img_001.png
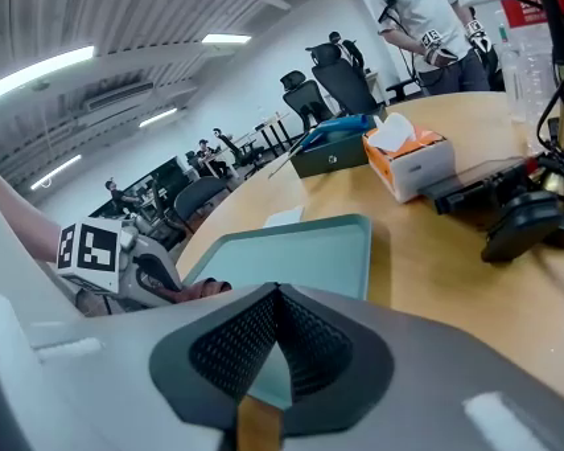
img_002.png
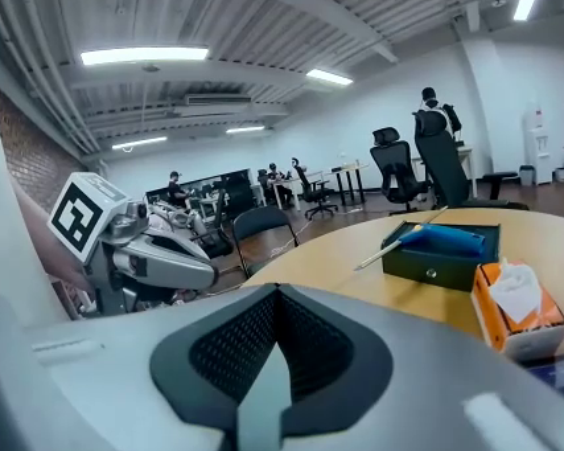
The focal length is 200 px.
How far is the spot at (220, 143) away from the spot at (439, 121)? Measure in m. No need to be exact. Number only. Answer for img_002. 4.59
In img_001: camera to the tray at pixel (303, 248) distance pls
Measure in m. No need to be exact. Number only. 0.31
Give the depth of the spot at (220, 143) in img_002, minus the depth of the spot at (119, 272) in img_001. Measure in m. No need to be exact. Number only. 4.30
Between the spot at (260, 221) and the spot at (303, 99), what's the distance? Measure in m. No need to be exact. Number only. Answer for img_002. 4.17
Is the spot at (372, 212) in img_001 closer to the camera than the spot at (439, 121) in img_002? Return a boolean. true
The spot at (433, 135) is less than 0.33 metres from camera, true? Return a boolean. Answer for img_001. true
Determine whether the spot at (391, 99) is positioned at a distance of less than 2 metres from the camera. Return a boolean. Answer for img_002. false
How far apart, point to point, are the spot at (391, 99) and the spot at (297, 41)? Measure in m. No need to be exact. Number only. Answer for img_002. 2.08
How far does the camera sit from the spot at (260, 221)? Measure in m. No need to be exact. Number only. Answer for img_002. 1.55
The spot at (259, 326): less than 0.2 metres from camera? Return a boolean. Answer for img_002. true
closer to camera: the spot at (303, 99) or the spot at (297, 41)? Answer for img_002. spot at (297, 41)
